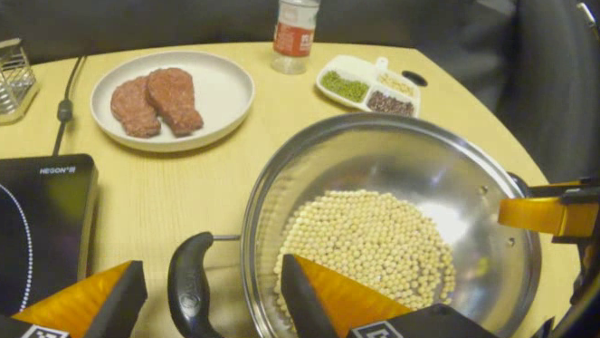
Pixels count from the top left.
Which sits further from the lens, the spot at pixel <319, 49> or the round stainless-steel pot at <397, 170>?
spot at pixel <319, 49>
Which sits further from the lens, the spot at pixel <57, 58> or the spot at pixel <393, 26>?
spot at pixel <393, 26>
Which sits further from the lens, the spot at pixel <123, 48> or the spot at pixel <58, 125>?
spot at pixel <123, 48>
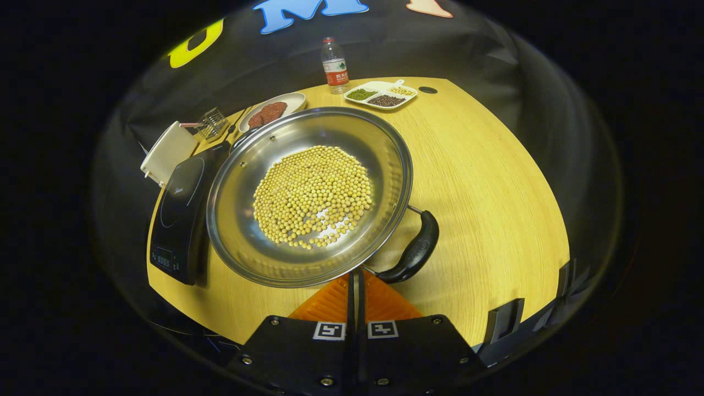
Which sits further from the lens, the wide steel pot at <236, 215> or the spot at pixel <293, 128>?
spot at pixel <293, 128>
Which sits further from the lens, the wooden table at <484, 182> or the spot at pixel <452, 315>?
wooden table at <484, 182>
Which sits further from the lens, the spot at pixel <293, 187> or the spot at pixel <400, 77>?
spot at pixel <400, 77>
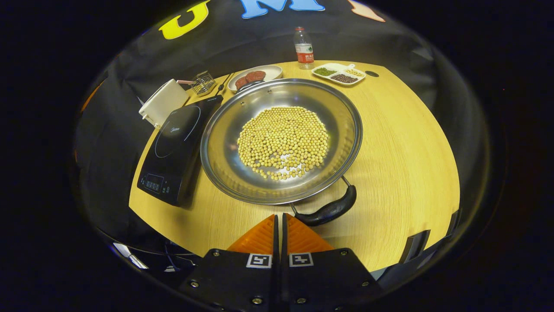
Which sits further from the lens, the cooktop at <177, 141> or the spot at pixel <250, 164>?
cooktop at <177, 141>
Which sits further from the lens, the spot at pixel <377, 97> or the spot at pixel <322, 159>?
spot at pixel <377, 97>
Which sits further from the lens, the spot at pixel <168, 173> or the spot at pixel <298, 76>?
spot at pixel <298, 76>
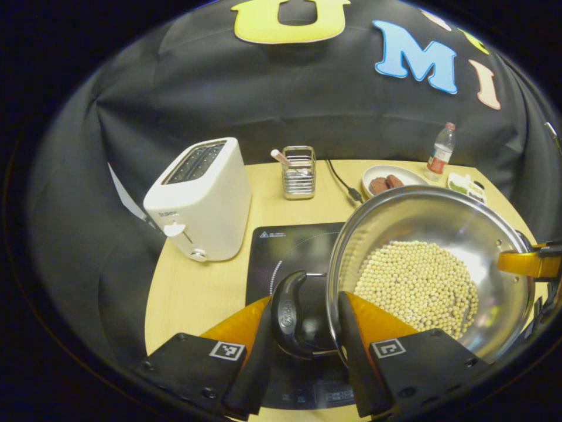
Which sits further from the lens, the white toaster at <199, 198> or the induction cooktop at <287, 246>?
induction cooktop
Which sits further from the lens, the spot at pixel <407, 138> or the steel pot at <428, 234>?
spot at pixel <407, 138>
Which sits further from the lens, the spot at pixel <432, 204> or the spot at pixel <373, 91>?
spot at pixel <373, 91>
